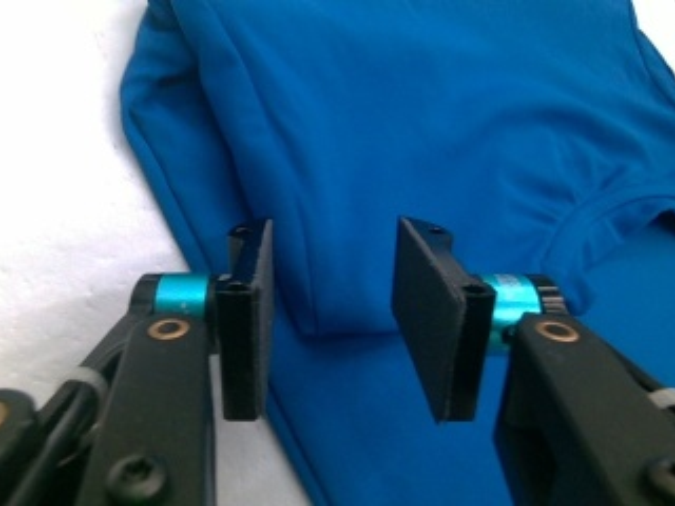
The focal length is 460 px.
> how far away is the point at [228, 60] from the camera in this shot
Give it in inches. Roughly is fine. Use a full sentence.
The point at [228, 60] sits 4in from the camera.
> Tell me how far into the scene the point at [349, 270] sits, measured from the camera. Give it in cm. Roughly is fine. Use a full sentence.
Along the camera's viewing axis, the point at [349, 270] is 11cm out.
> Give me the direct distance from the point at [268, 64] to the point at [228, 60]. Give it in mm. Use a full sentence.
distance from the point at [268, 64] to the point at [228, 60] is roughly 20mm
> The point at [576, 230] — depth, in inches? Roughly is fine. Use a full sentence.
Seen from the camera, the point at [576, 230] lies at a depth of 8in.
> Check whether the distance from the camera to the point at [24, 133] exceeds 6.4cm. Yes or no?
yes
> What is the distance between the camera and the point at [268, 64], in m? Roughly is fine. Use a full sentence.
The point at [268, 64] sits 0.13m from the camera.
